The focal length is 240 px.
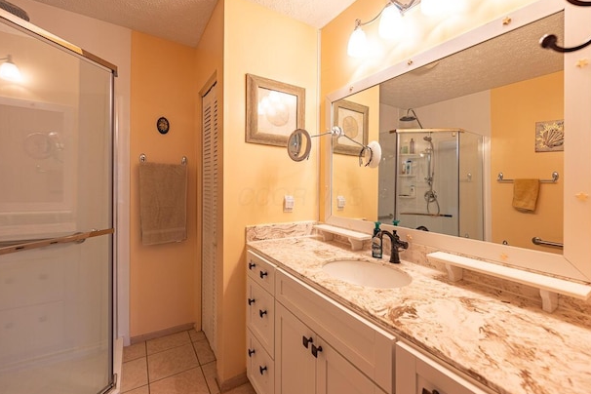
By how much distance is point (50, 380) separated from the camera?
4.46ft

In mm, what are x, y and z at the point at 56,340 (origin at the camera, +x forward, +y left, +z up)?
(1460, 1400, -842)

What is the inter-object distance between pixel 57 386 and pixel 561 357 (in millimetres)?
2143

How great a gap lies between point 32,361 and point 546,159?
256cm

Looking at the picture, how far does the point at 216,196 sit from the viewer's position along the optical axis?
1576mm

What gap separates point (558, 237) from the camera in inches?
29.5

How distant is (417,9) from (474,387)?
57.6 inches

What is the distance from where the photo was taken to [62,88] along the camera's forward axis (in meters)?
1.41

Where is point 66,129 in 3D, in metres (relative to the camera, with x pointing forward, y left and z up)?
(1.44, 1.33, 0.39)

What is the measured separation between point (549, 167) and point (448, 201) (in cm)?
36

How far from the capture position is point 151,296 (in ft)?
6.52

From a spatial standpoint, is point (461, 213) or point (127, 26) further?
point (127, 26)

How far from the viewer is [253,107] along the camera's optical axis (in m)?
1.51

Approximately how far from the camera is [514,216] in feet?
2.84

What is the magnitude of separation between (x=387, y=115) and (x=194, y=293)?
2048 millimetres

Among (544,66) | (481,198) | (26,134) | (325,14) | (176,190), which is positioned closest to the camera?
(544,66)

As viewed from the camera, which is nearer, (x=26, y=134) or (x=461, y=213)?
(x=461, y=213)

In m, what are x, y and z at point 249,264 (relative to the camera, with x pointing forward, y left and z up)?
(1.46, 0.27, -0.40)

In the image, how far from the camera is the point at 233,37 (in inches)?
57.5

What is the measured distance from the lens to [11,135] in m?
1.30

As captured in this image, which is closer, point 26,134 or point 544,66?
point 544,66

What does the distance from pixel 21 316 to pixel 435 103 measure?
2.46 metres

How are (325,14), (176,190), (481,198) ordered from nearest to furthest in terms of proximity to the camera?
(481,198) < (325,14) < (176,190)
